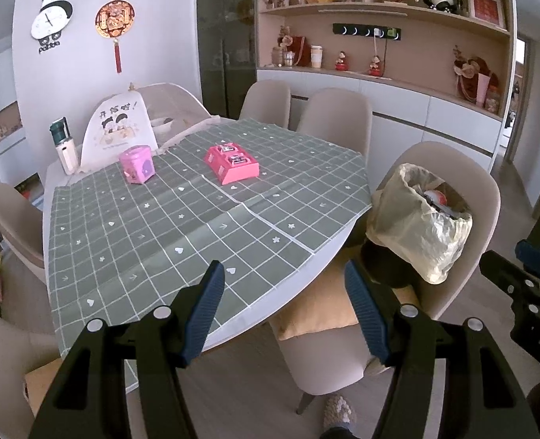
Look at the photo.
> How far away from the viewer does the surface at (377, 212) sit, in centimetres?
52.8 cm
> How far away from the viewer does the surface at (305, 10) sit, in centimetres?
119.3 cm
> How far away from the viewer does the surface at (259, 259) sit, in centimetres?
39.8 cm
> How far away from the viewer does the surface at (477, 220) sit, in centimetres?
41.7 cm
